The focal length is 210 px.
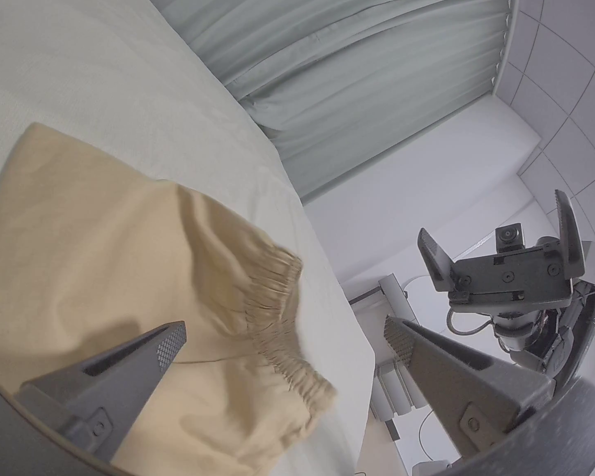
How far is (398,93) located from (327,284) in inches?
60.49

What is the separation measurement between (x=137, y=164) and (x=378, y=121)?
71.44 inches

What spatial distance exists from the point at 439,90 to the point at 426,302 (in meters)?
2.15

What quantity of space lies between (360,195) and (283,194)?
1.38m

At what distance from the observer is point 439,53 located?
3.478 feet

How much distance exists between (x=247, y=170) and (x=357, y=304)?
2233 mm

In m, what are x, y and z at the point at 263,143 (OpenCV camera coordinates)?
(-0.175, -0.500, 1.051)

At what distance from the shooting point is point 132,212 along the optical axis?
0.389 feet

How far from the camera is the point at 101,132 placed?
139 millimetres

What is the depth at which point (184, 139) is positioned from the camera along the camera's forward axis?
0.950 feet

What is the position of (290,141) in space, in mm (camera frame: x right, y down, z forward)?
(-44, -690, 1429)

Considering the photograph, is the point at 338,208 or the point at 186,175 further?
the point at 338,208

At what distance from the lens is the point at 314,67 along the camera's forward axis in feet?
3.28

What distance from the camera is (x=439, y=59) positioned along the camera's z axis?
111.3 centimetres

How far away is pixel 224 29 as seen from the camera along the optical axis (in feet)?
2.22

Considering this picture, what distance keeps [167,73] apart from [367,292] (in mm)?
2435

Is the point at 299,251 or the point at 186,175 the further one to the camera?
the point at 299,251

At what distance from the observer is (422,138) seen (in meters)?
1.85

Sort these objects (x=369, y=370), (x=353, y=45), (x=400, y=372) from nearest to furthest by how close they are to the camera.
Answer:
1. (x=369, y=370)
2. (x=353, y=45)
3. (x=400, y=372)

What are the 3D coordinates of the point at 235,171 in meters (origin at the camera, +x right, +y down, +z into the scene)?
(-0.135, -0.145, 0.444)

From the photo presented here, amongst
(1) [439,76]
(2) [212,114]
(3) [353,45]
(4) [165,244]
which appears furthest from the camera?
(1) [439,76]

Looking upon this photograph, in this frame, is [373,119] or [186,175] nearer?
[186,175]

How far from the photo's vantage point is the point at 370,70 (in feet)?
3.59
